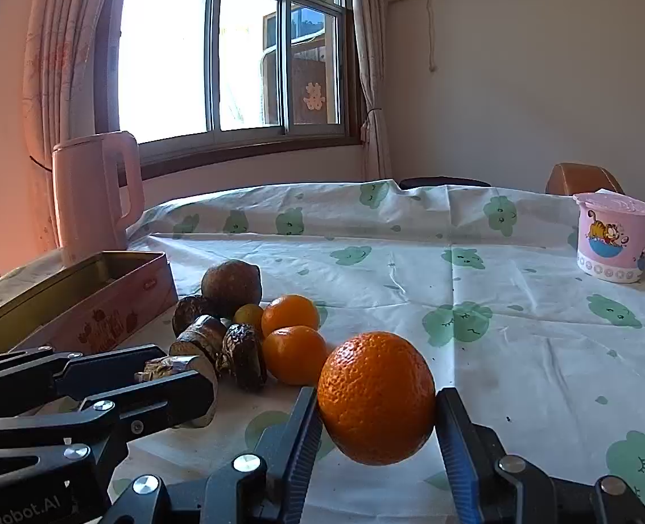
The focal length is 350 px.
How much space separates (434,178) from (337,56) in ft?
3.656

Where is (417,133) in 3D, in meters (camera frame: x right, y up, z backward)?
(0.678, 0.984, -2.446)

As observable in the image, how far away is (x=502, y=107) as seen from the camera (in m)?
2.028

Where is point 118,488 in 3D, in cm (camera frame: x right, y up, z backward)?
(-10.5, -10.2, -12.1)

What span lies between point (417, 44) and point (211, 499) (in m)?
2.846

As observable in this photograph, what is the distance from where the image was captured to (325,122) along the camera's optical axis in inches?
90.36

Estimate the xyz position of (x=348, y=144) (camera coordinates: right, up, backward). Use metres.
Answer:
(0.162, 0.813, -2.315)

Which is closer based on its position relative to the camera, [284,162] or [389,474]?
[389,474]

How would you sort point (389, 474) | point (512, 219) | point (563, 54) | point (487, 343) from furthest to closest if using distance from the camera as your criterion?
1. point (563, 54)
2. point (512, 219)
3. point (487, 343)
4. point (389, 474)

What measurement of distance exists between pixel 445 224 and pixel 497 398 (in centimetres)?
29.4

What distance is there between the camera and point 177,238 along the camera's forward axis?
51.6cm

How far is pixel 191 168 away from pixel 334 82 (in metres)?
1.333

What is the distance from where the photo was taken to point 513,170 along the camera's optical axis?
211.8cm

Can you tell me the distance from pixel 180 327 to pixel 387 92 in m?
2.650

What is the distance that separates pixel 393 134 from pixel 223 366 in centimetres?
264.2

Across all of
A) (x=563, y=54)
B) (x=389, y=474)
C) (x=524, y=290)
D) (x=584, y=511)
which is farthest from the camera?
(x=563, y=54)

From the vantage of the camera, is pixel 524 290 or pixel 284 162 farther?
pixel 284 162

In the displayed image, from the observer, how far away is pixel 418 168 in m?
2.518

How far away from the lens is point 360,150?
2.420 m

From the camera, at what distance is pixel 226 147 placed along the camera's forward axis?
160.5 cm

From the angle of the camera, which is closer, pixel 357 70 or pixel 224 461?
pixel 224 461

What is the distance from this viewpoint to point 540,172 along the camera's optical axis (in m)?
2.007

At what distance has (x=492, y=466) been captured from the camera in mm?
64
